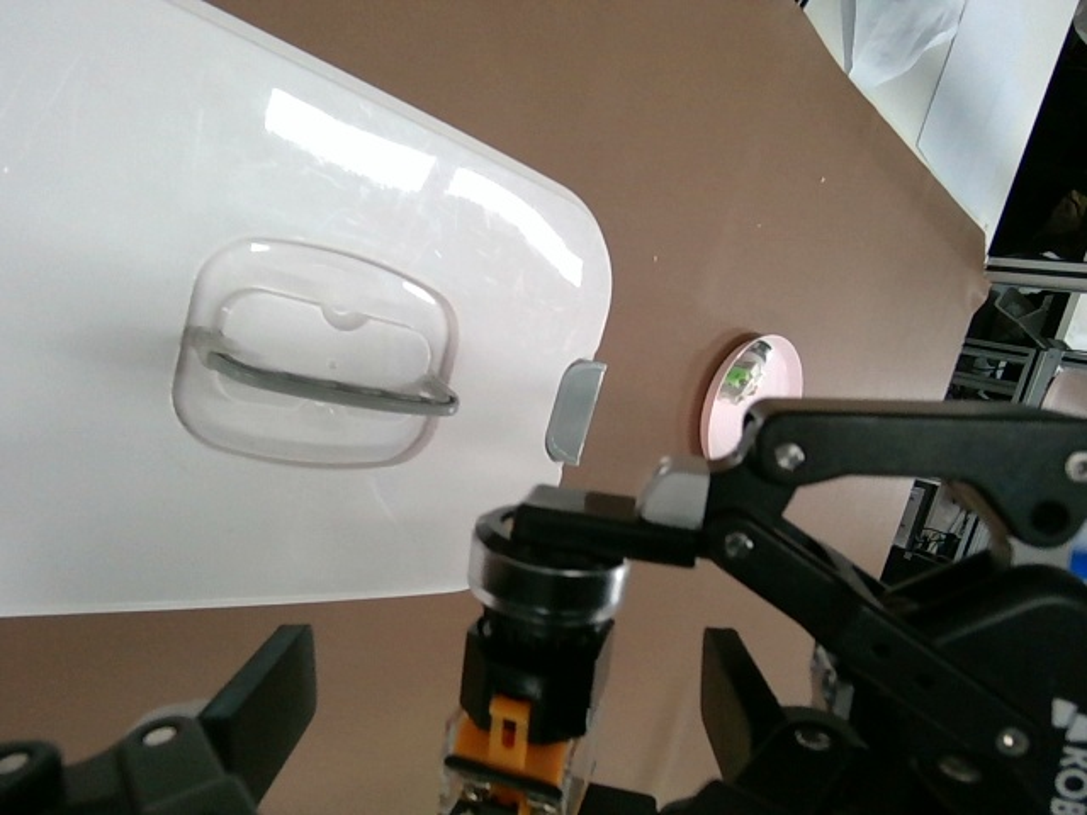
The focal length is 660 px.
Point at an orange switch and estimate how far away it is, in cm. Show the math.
Position in the image: (539, 652)
Edge pixels: (463, 660), (603, 680)
Size in pixels = sqrt((603 - 463)^2 + (680 - 660)^2) = 141 px
Real size: about 3.9 cm
Depth = focal length * real size / size in pixels = 660 * 3.9 / 141 = 18.3 cm
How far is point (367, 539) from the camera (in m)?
0.332
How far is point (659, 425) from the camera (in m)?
0.691
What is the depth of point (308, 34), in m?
0.392
